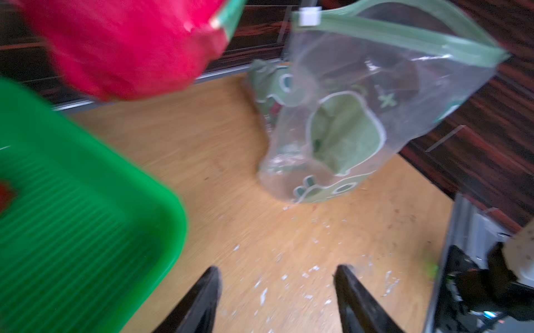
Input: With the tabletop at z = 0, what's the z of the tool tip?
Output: 22.8 centimetres.
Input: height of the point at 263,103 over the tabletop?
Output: 7.4 centimetres.
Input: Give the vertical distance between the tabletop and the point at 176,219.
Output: 9.3 centimetres.
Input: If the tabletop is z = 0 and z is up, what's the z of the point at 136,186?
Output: 8.2 centimetres.
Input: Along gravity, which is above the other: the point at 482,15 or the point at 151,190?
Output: The point at 482,15.
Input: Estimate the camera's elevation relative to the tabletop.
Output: 33.1 centimetres.
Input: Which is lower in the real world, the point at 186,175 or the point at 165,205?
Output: The point at 186,175.
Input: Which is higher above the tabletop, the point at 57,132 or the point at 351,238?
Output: The point at 57,132.
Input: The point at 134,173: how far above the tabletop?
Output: 9.4 centimetres.
